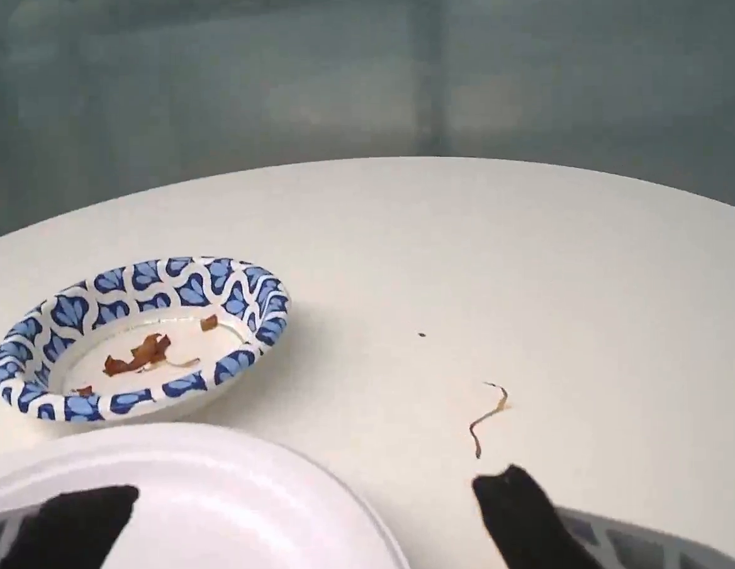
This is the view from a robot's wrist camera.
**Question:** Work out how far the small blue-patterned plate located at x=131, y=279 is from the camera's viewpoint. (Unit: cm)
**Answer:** Estimated at 42.9 centimeters.

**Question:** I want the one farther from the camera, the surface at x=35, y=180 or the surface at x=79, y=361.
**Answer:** The surface at x=35, y=180 is further away.

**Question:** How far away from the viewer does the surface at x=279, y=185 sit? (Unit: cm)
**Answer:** Close to 70.9 centimeters.

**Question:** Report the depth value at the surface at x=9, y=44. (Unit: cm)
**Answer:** Maybe 97.0 centimeters.

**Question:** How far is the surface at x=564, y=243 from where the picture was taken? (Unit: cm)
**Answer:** 51.0 centimeters, roughly.

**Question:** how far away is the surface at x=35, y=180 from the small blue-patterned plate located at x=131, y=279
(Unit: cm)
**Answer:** Just about 83.5 centimeters.

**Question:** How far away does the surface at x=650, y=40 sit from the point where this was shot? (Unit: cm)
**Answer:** Approximately 70.8 centimeters.

